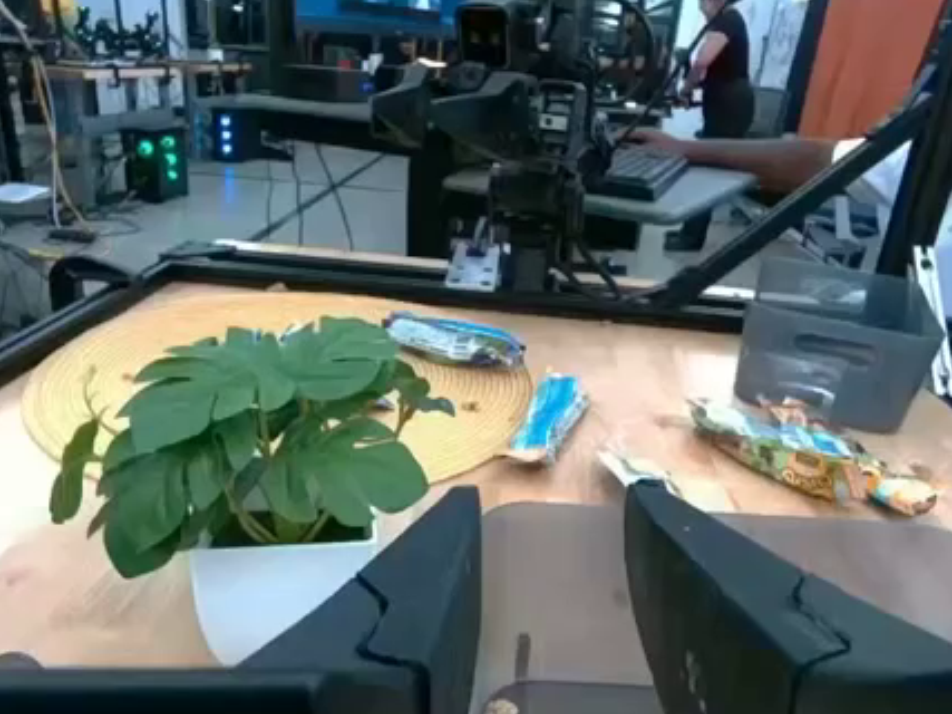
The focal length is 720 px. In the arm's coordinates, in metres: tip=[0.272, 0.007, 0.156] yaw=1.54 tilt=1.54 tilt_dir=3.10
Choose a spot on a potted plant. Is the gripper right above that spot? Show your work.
Potted plant: pixel (255, 462)
Going straight down, the gripper lands: below the picture
Gap right in the picture ≈ -0.075 m
Gap up in the picture ≈ 0.102 m
Picture right, in the arm's axes = (cos(yaw), sin(yaw)) = (cos(1.54), sin(1.54)) = (0.031, 1.000)
Picture up, in the arm's axes = (-sin(yaw), cos(yaw)) = (-1.000, 0.031)
Move = gap right × picture right + gap up × picture up = -0.075 × (0.031, 1.000) + 0.102 × (-1.000, 0.031) = (-0.104, -0.072) m
New position = tip + move = (0.272, 0.007) + (-0.104, -0.072) = (0.168, -0.065) m
Length of the move = √((-0.104)² + (-0.072)²) = 0.126 m
Lined up (within 0.02 m)? 0.126 ≥ 0.02, so no
